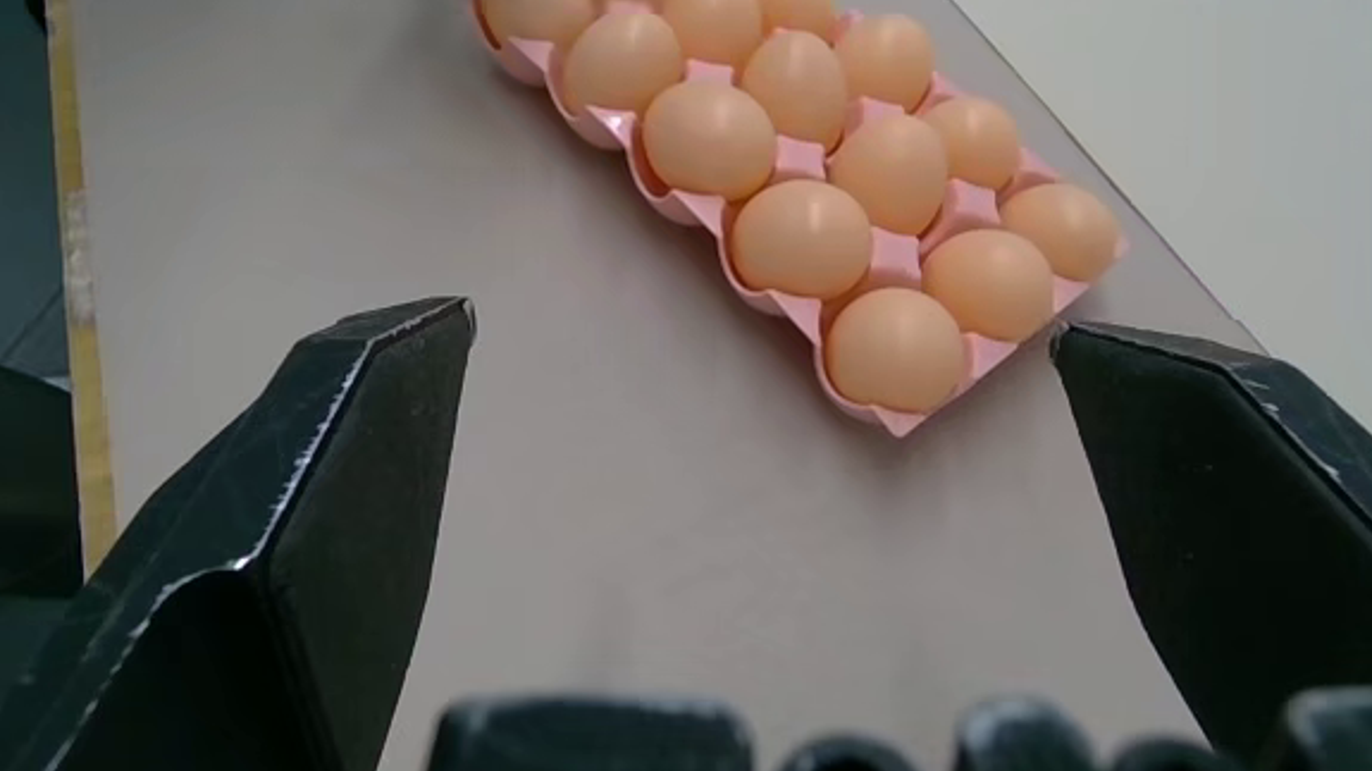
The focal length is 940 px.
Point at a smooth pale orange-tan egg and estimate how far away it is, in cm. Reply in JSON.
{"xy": [893, 354], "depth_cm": 26.5}
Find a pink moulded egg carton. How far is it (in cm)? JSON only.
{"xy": [533, 60], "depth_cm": 33.4}
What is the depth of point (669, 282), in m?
0.313
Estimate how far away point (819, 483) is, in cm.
27.0
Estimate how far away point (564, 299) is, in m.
0.299
